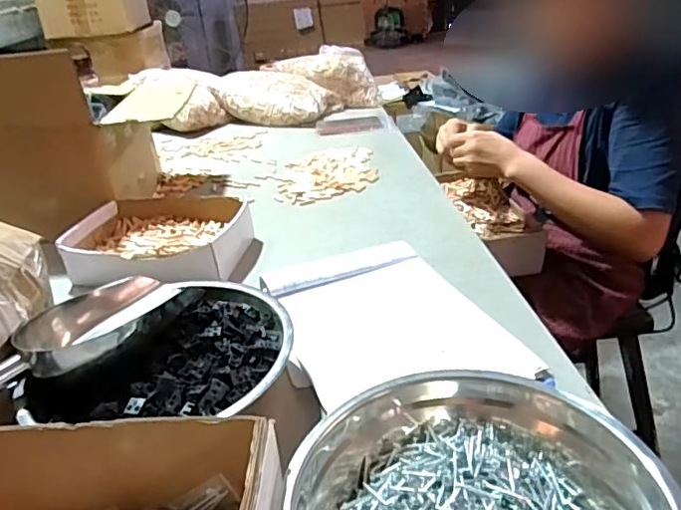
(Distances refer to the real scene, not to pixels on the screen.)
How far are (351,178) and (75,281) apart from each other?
512 millimetres

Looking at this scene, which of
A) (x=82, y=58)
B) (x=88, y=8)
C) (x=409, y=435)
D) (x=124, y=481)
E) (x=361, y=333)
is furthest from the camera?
(x=88, y=8)

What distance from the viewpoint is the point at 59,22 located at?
1.471 m

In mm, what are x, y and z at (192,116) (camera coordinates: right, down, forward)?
(-365, -343, 1393)

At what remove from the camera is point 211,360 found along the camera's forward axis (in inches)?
20.09

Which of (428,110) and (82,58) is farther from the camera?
(428,110)

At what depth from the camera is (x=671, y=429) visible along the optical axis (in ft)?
5.006

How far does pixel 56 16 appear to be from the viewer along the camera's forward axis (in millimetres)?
1467

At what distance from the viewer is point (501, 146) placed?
3.085ft

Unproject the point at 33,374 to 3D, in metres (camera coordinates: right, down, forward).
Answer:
(-0.268, 0.104, 0.494)

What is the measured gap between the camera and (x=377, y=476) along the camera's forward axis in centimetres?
44.0

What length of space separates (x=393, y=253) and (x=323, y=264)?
0.324 feet

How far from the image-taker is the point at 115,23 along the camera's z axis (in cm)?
152.6

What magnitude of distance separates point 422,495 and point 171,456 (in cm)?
18.7

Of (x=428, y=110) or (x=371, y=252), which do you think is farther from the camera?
(x=428, y=110)

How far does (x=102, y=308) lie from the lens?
0.588 metres

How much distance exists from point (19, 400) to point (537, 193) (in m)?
0.774

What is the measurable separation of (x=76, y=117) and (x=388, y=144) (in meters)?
0.626

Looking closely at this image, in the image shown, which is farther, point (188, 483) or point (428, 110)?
point (428, 110)

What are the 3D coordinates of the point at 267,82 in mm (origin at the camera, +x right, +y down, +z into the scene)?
(-191, -452, 1477)

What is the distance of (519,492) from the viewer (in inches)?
16.29

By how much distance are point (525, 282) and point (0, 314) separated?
0.832 metres

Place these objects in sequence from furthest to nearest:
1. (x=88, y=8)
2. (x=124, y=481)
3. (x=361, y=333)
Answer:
(x=88, y=8), (x=361, y=333), (x=124, y=481)
